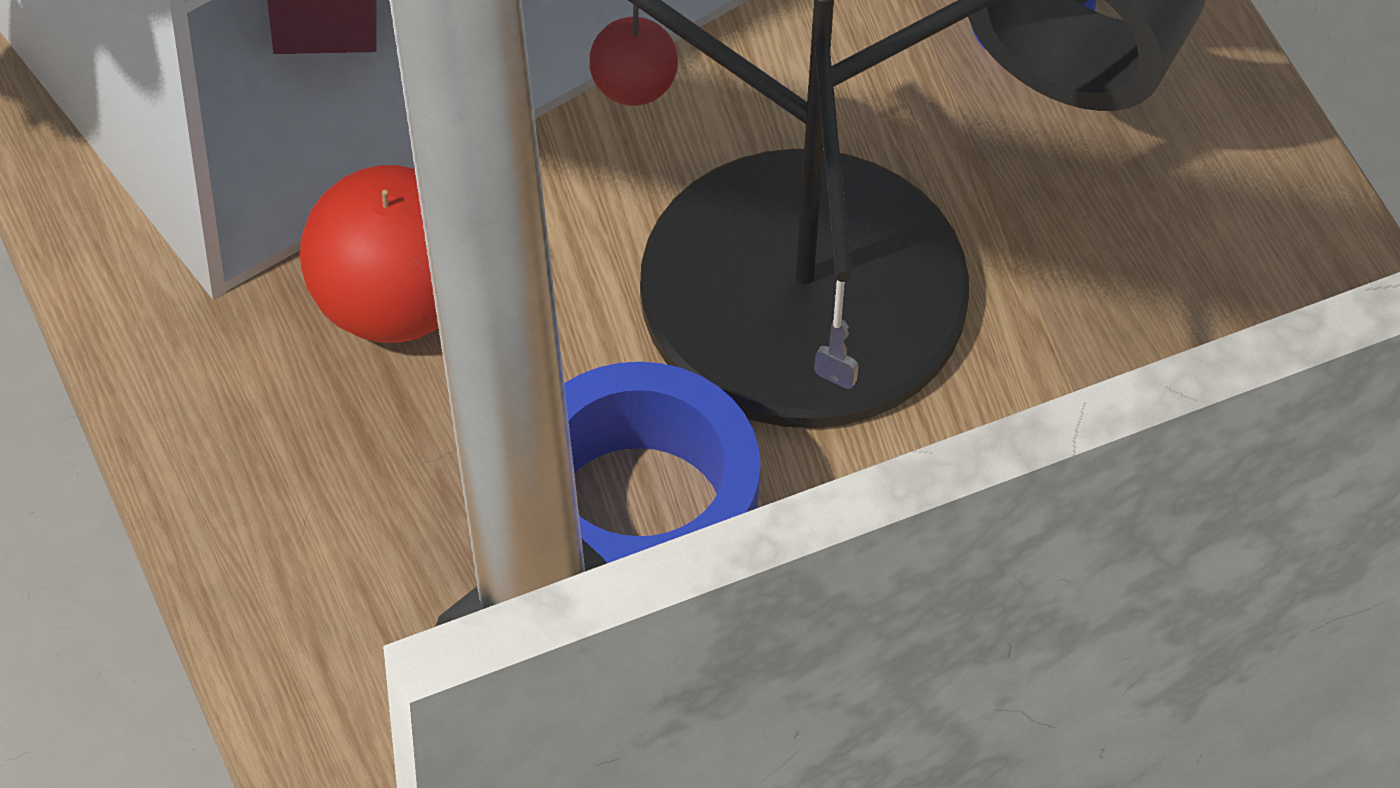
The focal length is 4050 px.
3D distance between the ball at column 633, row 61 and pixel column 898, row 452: 0.22 metres
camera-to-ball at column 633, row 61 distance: 1.79 metres
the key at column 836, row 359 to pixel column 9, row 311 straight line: 1.42 metres
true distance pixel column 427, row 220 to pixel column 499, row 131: 0.06 metres
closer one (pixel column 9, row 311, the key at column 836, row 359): the key at column 836, row 359
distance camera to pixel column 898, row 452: 1.84 metres
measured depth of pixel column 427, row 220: 1.44 metres
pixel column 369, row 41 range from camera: 1.95 metres
